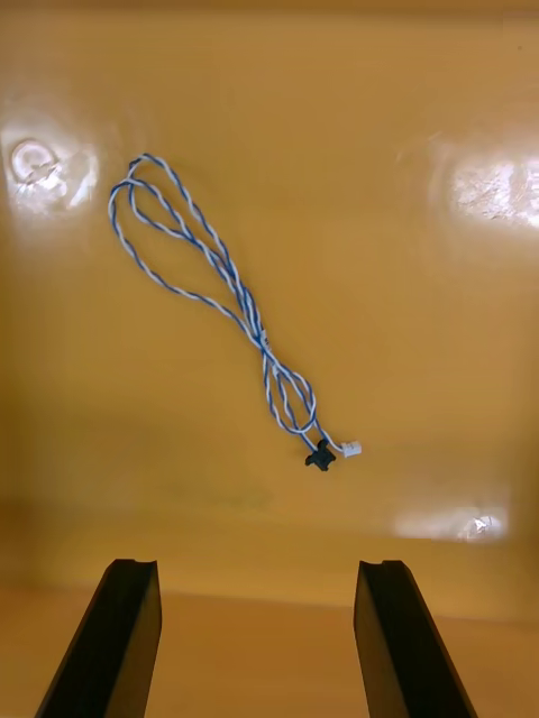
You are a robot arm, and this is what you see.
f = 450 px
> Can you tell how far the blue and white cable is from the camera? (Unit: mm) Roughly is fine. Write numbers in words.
one hundred ninety-six millimetres
